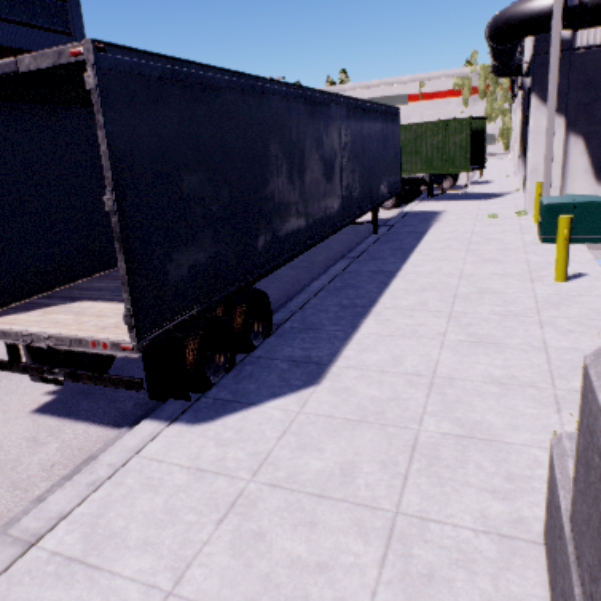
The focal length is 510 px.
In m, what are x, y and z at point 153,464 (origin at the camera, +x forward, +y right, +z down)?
(4.75, -1.40, 1.55)

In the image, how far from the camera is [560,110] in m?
16.5

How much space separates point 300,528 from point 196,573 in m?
0.83

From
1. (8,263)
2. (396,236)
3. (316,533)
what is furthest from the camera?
(396,236)

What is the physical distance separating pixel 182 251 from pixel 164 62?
1962 mm

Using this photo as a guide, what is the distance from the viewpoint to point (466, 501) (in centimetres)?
417

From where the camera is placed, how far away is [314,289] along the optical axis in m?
10.2

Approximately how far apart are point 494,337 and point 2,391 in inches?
278

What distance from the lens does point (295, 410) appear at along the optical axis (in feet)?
18.5

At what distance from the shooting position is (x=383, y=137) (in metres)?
15.3

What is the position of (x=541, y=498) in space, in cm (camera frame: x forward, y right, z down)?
(419, 183, 152)

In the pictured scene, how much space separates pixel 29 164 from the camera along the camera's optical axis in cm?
660

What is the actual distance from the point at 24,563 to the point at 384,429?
3.32m

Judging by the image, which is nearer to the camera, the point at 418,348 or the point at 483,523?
the point at 483,523

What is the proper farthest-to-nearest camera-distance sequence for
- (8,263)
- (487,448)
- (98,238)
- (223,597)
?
(98,238) > (8,263) > (487,448) > (223,597)

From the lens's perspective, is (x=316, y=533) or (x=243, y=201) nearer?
(x=316, y=533)

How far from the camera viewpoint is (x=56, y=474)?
5097mm

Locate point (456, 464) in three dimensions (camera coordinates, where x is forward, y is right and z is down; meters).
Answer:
(4.63, 1.33, 1.42)

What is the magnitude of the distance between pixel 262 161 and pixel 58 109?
119 inches

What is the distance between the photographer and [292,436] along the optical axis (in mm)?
5155

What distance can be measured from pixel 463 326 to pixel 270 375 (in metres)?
3.17

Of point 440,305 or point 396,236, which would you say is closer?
point 440,305

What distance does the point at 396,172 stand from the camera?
1743 cm
